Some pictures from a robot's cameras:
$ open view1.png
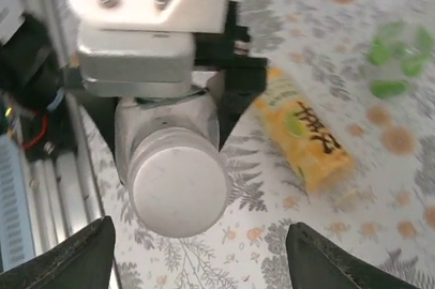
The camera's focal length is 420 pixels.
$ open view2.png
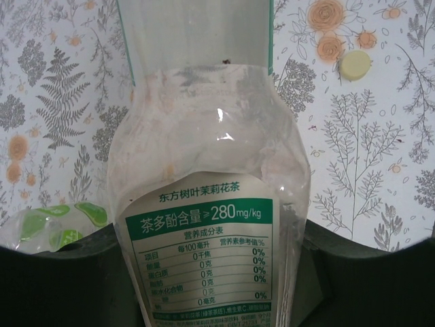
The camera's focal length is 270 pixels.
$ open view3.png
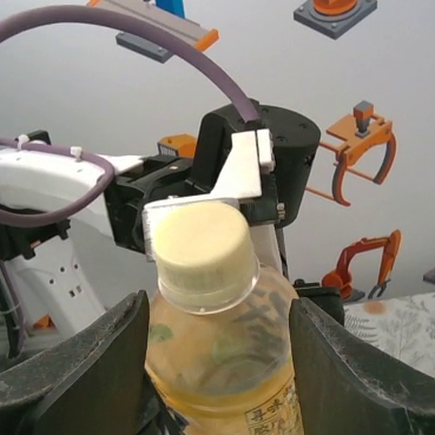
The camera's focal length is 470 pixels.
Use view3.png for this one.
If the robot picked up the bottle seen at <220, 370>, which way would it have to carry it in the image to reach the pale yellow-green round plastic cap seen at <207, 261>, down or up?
Up
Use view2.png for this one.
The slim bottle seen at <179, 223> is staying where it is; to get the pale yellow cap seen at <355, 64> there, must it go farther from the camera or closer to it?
Closer
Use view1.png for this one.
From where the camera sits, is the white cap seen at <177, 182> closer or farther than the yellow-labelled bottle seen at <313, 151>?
Closer
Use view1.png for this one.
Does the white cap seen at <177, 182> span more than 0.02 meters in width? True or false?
True
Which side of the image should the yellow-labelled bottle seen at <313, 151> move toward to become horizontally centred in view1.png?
Left
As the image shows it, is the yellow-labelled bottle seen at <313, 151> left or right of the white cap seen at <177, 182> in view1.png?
Right
